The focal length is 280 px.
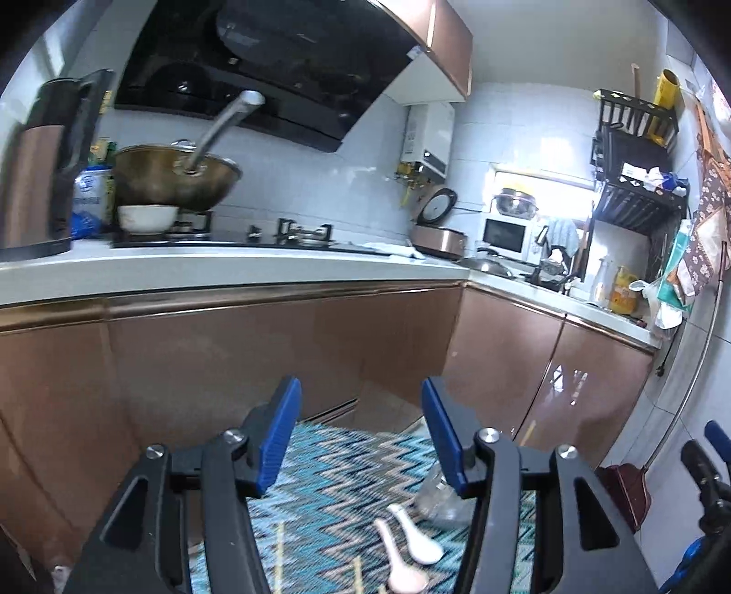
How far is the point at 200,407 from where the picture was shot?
40.2 centimetres

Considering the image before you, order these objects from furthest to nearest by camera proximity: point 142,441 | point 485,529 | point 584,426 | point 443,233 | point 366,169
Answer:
point 443,233
point 366,169
point 584,426
point 142,441
point 485,529

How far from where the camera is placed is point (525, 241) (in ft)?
4.457

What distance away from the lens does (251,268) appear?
404 millimetres

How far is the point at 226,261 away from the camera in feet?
1.205

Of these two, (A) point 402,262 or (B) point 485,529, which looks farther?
(A) point 402,262

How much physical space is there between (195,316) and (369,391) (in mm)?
570

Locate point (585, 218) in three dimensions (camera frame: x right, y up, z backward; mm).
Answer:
(1297, 518, -1179)

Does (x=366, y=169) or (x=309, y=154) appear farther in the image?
(x=366, y=169)

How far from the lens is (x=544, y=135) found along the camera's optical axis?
1212 mm

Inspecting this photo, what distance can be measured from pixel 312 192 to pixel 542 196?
1344 millimetres

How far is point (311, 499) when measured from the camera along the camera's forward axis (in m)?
0.369

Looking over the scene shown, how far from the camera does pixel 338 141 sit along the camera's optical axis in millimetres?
1007

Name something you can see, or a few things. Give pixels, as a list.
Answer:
- spoons (425, 550)

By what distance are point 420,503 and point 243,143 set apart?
3.674 feet

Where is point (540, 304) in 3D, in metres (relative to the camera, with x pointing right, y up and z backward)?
(0.686, 0.013, -0.925)

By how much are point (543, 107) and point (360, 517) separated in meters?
2.143

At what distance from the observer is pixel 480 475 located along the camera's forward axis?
6.9cm
